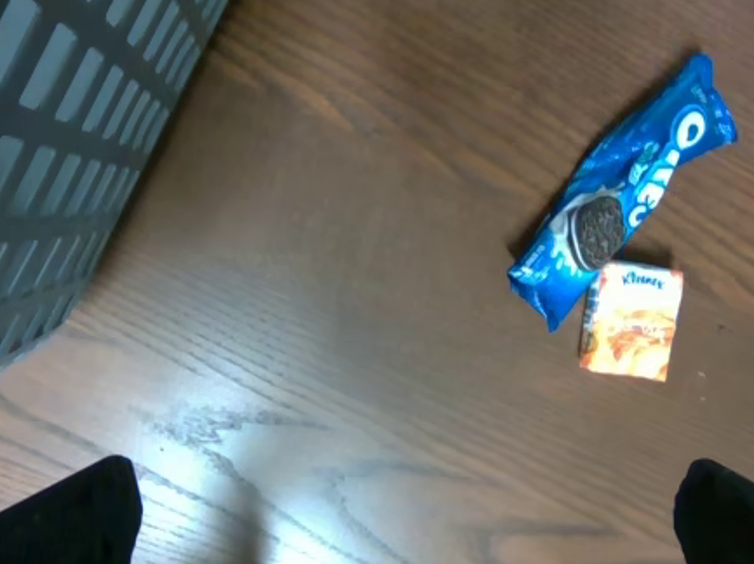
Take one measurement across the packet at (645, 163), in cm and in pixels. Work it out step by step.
True size ≈ 17.8 cm
Edges: (521, 295), (715, 91)
Apparent size = √((715 - 521)² + (295 - 91)²) = 282 px
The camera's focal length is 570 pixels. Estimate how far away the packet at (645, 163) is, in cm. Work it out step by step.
Distance from the camera = focal length × true size / apparent size = 570 × 17.8 / 282 = 36.0 cm
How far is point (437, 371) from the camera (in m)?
0.378
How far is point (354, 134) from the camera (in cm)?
35.7
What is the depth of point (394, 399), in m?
0.376
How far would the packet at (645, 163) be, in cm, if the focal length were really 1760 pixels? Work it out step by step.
Distance from the camera = focal length × true size / apparent size = 1760 × 17.8 / 282 = 111.1 cm
